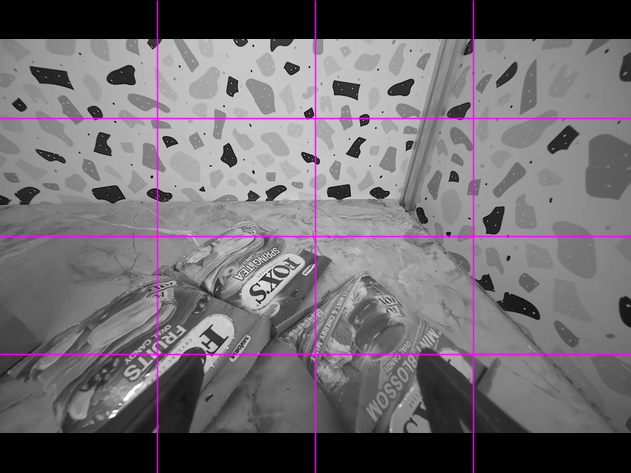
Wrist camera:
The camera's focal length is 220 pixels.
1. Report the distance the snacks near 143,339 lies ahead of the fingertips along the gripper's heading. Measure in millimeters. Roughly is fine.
60 mm.
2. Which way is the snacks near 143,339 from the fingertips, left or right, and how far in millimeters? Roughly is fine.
136 mm to the left.
